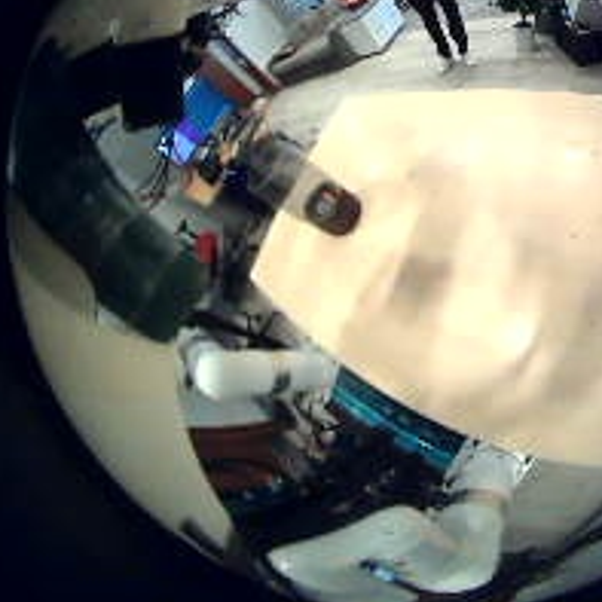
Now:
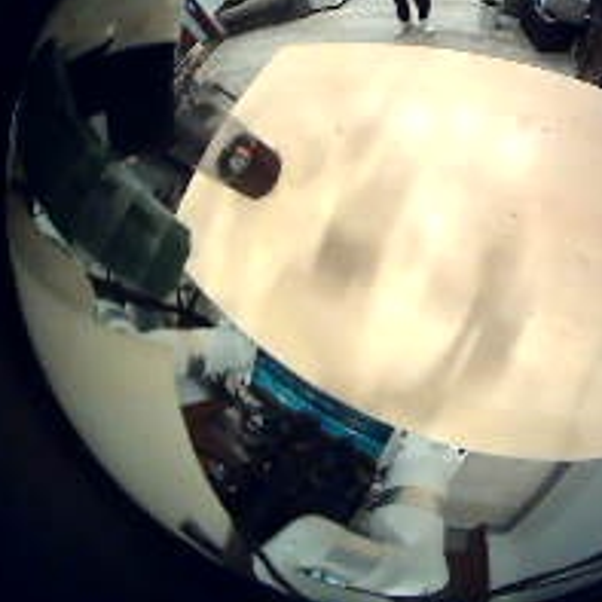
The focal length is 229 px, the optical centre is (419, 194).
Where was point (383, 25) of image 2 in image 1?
[428, 65]
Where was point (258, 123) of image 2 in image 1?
[336, 171]
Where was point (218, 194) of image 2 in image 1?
[303, 232]
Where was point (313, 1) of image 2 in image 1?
[357, 49]
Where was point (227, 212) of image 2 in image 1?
[312, 248]
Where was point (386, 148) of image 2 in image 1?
[452, 185]
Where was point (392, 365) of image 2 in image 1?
[466, 378]
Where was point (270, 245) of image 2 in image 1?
[353, 275]
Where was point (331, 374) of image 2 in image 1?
[408, 388]
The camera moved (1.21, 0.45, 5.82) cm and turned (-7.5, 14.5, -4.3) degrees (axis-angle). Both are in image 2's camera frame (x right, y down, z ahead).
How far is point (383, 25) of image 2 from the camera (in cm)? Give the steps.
Match in image 1: (428, 65)
Lens distortion: too large to triangulate
Depth ≈ 177.6 cm
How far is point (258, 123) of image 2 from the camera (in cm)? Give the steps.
Match in image 1: (336, 171)
Lens distortion: too large to triangulate
Depth ≈ 51.6 cm
